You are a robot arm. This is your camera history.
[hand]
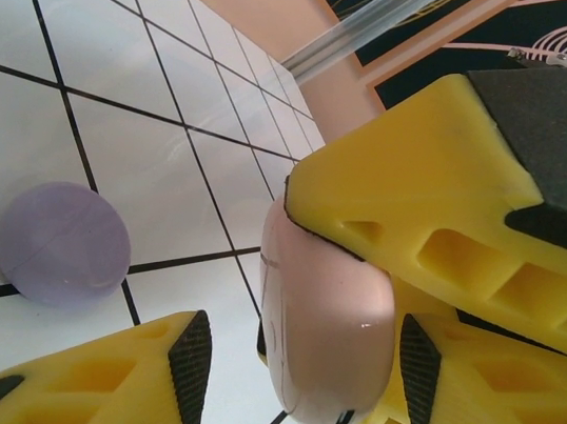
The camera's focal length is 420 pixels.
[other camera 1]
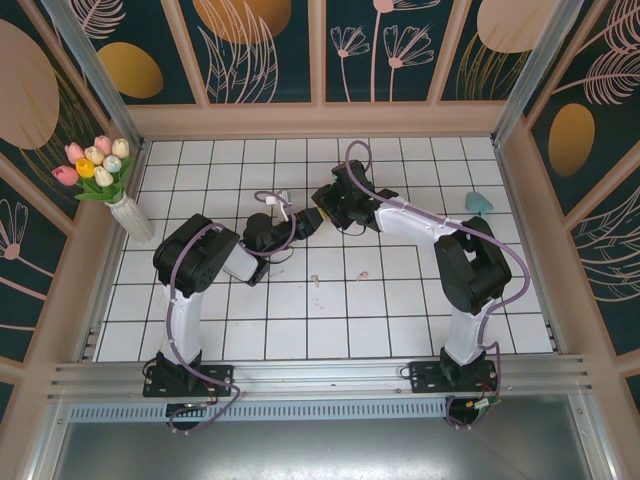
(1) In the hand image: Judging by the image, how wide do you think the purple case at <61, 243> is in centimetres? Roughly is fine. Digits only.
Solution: 5
